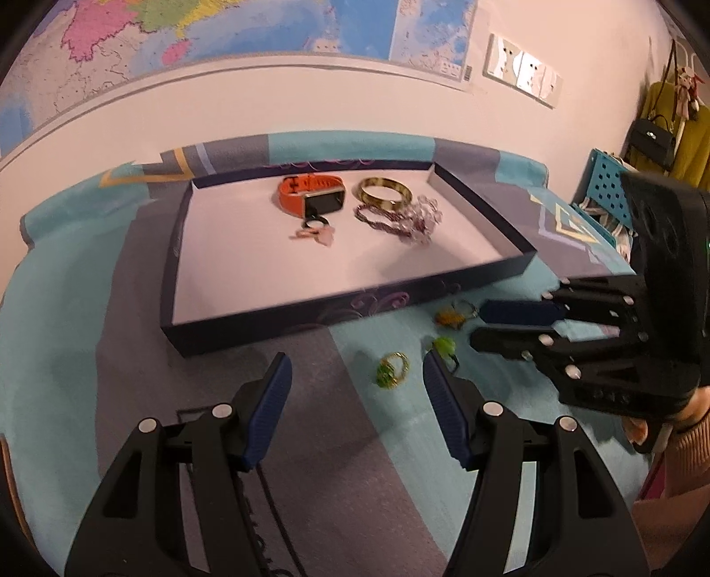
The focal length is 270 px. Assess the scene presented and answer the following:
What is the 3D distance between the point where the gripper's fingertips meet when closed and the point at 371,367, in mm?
29

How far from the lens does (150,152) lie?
0.800 ft

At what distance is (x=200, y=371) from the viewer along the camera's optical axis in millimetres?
134

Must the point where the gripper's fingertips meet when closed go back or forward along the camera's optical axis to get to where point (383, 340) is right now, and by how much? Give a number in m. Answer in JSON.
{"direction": "forward", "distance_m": 0.039}

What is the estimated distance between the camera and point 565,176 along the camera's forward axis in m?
0.585

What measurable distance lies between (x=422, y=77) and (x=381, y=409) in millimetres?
423

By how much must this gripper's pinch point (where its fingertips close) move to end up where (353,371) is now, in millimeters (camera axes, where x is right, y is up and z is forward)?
(-2, -14, 22)

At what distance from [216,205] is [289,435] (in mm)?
224

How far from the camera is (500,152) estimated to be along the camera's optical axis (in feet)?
1.442

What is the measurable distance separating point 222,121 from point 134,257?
202mm

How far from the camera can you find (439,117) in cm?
36.7

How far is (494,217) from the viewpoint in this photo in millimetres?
258

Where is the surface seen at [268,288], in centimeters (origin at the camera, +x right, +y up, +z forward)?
(-6.1, -0.1, 18.2)

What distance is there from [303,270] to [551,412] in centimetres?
21.0

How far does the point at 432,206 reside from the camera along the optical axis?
276 millimetres

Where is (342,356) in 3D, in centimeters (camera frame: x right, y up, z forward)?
(-0.9, -4.1, 15.8)

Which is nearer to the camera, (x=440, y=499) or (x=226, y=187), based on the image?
(x=440, y=499)

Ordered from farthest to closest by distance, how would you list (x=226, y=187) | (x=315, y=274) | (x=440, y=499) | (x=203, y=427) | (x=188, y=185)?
1. (x=226, y=187)
2. (x=188, y=185)
3. (x=315, y=274)
4. (x=440, y=499)
5. (x=203, y=427)

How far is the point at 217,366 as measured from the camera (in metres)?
0.139

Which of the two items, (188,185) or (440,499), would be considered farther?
(188,185)

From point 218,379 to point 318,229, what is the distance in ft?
0.476

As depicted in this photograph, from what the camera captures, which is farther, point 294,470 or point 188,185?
point 188,185

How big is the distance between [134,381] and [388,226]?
0.238 meters

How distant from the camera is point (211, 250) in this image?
0.648 ft

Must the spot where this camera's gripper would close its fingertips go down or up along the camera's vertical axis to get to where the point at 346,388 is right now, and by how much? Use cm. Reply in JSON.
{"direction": "down", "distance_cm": 2.2}

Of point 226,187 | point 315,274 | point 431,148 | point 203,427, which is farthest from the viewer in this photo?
point 431,148

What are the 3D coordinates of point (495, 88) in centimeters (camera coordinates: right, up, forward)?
(24.9, 35.5, 34.6)
